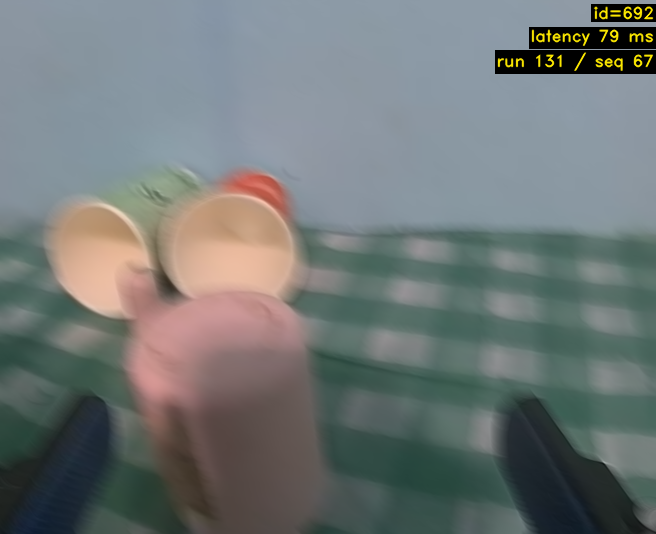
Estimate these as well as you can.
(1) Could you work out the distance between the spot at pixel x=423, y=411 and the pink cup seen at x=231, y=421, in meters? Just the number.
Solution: 0.14
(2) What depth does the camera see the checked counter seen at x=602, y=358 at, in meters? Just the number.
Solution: 0.31
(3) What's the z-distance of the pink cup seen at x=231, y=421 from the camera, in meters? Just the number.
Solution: 0.18
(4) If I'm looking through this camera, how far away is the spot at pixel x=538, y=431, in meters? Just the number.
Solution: 0.10
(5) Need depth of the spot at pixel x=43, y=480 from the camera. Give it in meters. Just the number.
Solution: 0.08
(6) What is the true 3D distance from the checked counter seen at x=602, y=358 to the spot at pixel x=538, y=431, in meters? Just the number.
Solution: 0.25
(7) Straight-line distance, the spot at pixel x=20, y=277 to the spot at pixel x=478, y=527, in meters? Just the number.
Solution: 0.41
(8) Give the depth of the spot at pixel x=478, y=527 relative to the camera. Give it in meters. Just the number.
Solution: 0.23
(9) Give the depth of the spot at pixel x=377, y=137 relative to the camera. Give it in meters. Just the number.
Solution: 0.43
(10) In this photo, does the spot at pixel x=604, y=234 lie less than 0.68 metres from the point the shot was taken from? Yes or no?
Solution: yes
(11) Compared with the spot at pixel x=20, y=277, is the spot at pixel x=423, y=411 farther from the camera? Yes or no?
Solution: no
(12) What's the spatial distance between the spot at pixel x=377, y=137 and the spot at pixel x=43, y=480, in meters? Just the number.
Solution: 0.39
